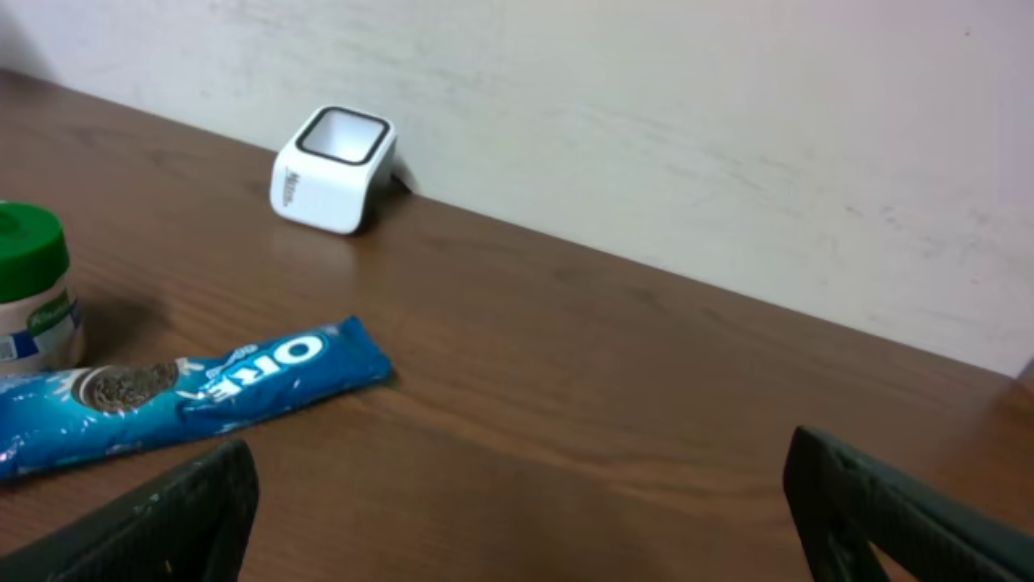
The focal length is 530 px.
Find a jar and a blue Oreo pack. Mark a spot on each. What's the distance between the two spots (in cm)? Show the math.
Jar: pixel (41, 322), depth ≈ 25.7 cm
Blue Oreo pack: pixel (81, 414), depth ≈ 24.2 cm
Offset across the image ≈ 5.3 cm
Depth offset = 25.7 - 24.2 = 1.5 cm
Distance = sqrt(offset across the image^2 + depth offset^2) = sqrt(5.3^2 + 1.5^2) = 5.5 cm
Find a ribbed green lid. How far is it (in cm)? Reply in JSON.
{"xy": [34, 253], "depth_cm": 24.5}
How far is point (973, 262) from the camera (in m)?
0.56
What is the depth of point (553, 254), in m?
0.58
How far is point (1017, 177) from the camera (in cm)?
51.2
